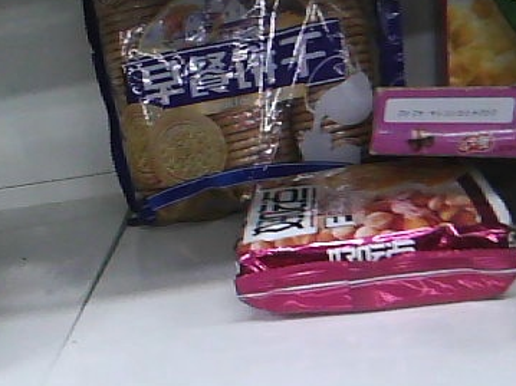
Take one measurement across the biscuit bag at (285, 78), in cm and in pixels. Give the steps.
Physical span ≈ 19.7 cm
Edge pixels: (102, 91), (402, 71)
Apparent span = √((402 − 102)² + (91 − 71)²) = 301 px
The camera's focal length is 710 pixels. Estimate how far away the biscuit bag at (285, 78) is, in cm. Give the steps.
Distance from the camera = focal length × physical span / apparent span = 710 × 19.7 / 301 = 46.5 cm
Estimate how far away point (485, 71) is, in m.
0.46
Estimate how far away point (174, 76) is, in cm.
45.1
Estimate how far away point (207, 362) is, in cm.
31.8
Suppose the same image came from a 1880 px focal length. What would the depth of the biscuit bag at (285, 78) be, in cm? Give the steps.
Distance from the camera = focal length × physical span / apparent span = 1880 × 19.7 / 301 = 123.0 cm
